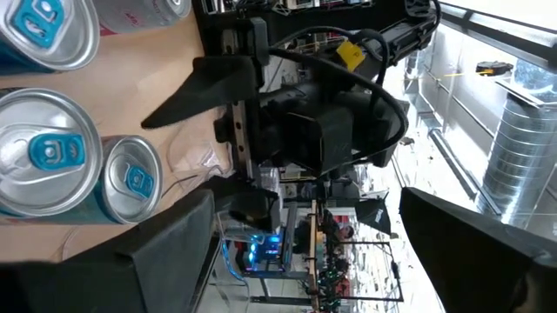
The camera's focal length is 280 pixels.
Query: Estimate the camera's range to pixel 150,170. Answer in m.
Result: about 0.18 meters
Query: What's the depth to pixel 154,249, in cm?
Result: about 7 centimeters
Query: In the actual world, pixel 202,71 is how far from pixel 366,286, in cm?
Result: about 363 centimeters
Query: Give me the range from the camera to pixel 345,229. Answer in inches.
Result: about 136 inches
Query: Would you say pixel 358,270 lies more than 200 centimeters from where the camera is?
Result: yes
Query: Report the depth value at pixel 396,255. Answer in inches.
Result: about 134 inches
